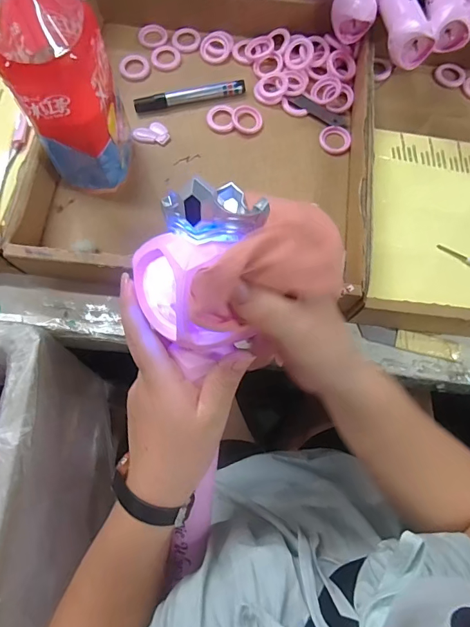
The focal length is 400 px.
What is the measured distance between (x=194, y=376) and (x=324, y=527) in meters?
0.202

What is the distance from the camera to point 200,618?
0.250m

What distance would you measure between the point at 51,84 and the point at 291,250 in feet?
0.813

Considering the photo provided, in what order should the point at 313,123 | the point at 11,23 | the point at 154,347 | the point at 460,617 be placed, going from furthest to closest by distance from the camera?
the point at 313,123, the point at 11,23, the point at 154,347, the point at 460,617

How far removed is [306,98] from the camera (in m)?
0.494

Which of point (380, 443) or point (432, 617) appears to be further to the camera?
point (380, 443)

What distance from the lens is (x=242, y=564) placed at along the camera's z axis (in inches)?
10.83

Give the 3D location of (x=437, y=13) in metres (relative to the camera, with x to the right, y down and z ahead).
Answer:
(0.220, -0.326, 0.438)

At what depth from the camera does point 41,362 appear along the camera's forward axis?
386mm

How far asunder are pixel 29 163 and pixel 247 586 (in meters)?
0.422

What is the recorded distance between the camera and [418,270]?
0.433 m

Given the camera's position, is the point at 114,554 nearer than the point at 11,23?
Yes

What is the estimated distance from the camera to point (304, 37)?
495 mm

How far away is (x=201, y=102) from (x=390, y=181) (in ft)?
0.800

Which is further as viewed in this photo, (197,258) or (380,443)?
(380,443)

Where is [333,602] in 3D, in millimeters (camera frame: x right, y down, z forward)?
(60, 177, 246)

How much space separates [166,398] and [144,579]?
0.443 feet

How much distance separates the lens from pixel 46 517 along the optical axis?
398 mm

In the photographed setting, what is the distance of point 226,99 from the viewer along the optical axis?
0.491m

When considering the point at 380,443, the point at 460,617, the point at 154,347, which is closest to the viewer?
the point at 460,617

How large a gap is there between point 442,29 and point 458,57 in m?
0.094

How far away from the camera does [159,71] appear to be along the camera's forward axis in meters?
0.510

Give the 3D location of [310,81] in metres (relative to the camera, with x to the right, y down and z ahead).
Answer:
(0.094, -0.290, 0.503)
